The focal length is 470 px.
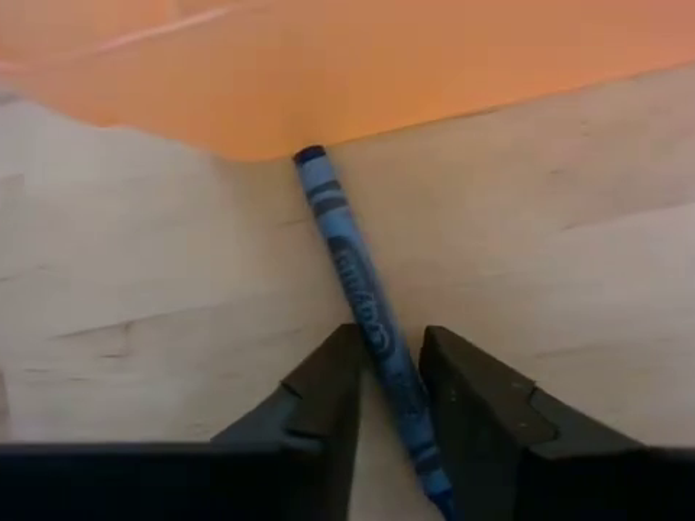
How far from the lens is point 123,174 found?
0.115 m

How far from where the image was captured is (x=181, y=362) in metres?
0.111

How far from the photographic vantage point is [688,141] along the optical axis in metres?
0.099

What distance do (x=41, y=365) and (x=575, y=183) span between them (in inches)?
5.27

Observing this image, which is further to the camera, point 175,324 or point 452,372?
point 175,324

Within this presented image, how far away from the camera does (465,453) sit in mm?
74

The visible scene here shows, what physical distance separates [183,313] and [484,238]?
0.236 feet

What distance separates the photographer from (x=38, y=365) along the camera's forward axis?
116 mm

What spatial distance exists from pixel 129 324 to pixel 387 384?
6.3 cm

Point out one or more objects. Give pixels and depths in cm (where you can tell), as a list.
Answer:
- blue crayon (356, 268): 10.3 cm
- orange bin (322, 73)

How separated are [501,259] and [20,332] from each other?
4.65 inches

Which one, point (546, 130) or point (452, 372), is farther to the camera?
point (546, 130)

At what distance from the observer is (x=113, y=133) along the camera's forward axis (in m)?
0.116

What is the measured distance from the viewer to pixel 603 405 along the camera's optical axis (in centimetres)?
9.9

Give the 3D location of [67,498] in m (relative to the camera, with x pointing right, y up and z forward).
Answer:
(-0.021, -0.018, 0.035)

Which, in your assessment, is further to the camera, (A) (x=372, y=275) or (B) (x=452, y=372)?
(A) (x=372, y=275)

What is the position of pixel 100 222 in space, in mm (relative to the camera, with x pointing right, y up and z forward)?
(-61, 9, 115)

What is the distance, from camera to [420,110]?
0.320ft
